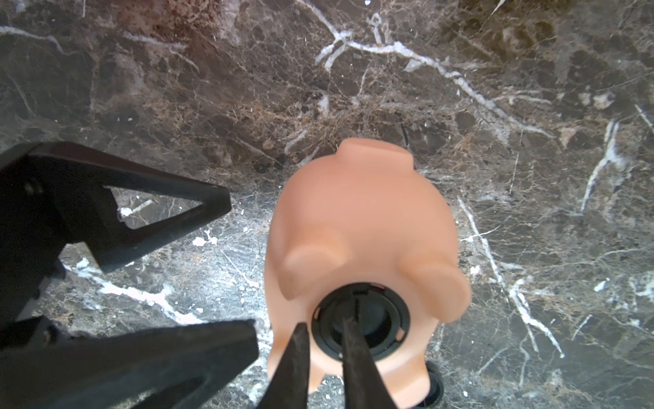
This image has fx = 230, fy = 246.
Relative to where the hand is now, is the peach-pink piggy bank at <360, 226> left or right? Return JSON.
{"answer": "right"}
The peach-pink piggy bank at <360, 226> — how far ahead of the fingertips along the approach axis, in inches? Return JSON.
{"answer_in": 0.5}
